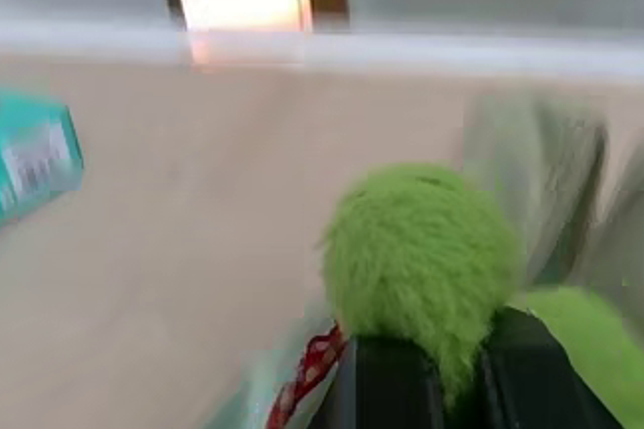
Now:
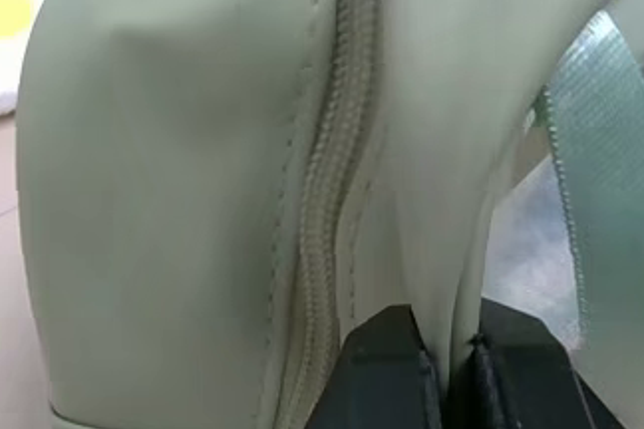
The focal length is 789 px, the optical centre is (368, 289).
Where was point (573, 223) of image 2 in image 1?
out of view
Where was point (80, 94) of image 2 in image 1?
out of view
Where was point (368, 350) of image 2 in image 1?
on the gripper
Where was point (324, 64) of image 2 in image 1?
out of view
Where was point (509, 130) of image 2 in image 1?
out of view
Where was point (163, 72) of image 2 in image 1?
out of view
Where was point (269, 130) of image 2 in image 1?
out of view
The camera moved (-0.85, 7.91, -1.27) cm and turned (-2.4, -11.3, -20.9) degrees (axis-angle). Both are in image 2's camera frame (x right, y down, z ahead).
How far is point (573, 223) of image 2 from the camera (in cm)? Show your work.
Same point in image 1: out of view, so can't triangulate
Depth by eye ~ 10.1 cm
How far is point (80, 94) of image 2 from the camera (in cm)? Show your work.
Same point in image 1: out of view, so can't triangulate
Depth by eye ~ 10.6 cm
